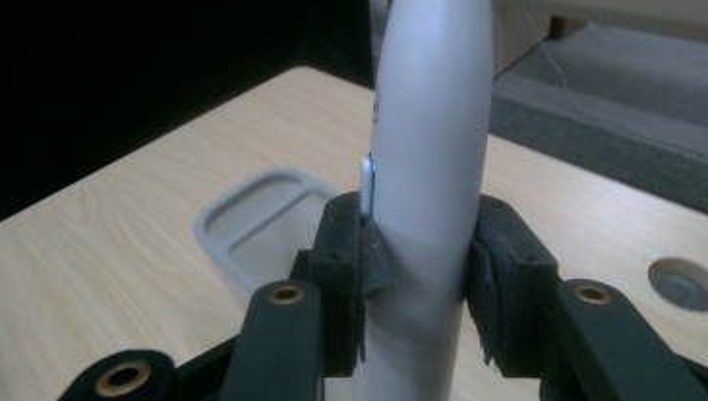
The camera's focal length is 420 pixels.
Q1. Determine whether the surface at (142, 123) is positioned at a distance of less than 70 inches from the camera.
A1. Yep.

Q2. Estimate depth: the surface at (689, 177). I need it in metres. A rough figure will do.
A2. It's about 1.18 metres away.

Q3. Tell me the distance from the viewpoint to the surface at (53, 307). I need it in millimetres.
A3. Depth: 361 millimetres.

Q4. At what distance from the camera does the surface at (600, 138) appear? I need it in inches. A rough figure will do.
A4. It's roughly 53 inches from the lens.

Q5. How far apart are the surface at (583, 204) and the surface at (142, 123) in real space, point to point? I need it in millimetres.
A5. approx 944 millimetres

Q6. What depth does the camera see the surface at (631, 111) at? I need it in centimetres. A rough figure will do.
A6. Approximately 139 centimetres.

